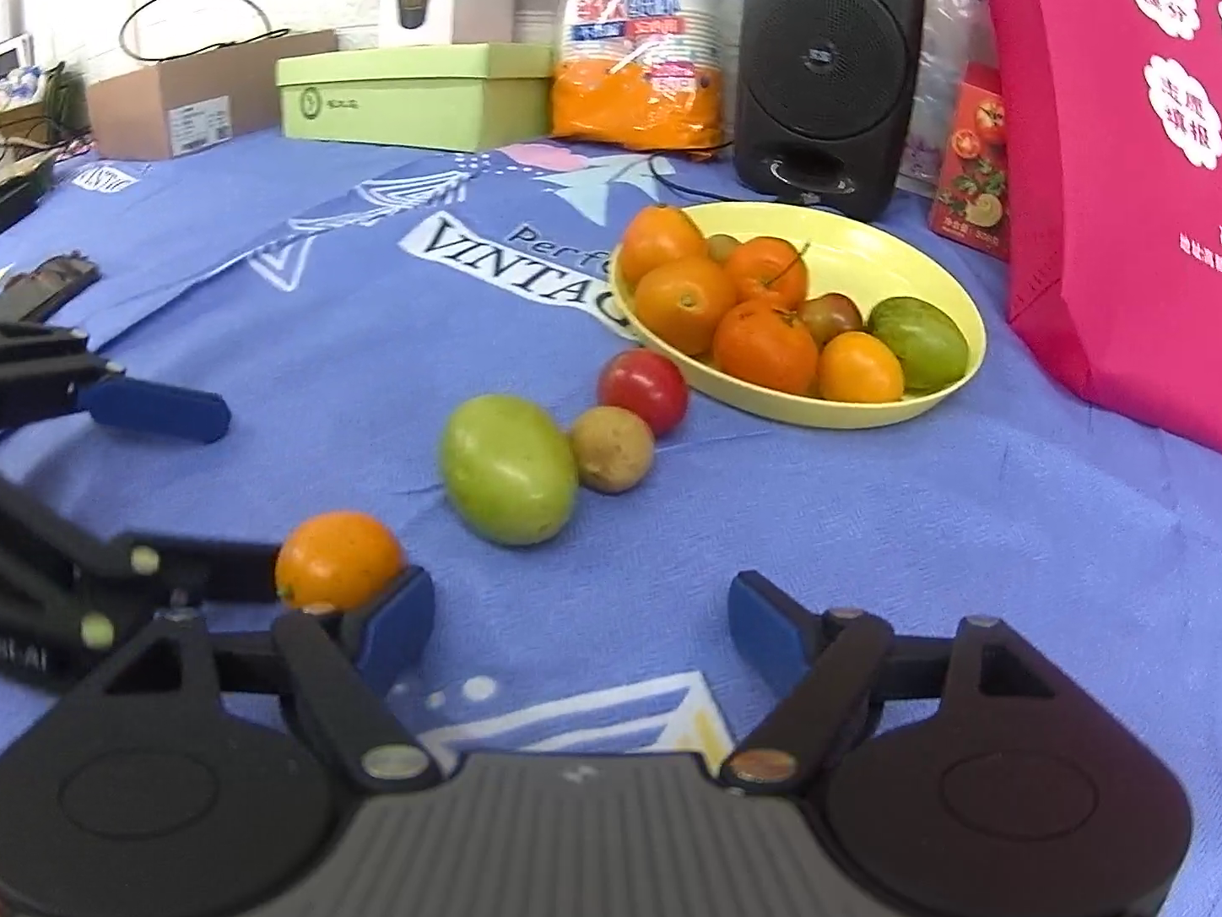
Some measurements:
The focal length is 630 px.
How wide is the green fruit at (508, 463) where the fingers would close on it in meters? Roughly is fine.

I'd estimate 0.03 m.

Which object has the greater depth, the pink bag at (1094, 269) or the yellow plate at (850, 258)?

That would be the yellow plate.

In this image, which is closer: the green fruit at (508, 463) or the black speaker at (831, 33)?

The green fruit sits closer.

